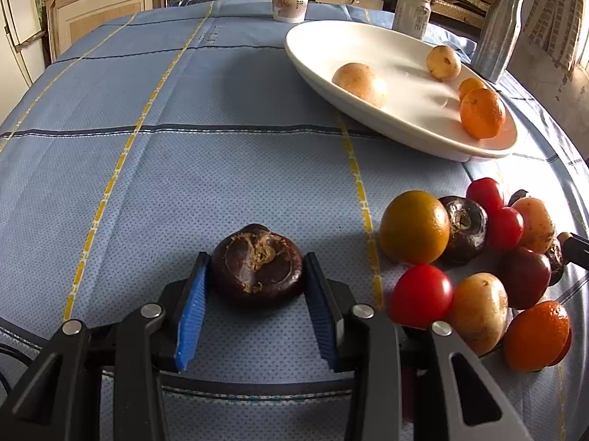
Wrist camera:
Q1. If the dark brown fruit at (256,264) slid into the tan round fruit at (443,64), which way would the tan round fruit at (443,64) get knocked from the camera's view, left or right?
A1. right

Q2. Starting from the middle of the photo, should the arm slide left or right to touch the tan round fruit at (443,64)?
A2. right

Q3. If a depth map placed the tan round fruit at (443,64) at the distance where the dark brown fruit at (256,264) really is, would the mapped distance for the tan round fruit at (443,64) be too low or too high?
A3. too low

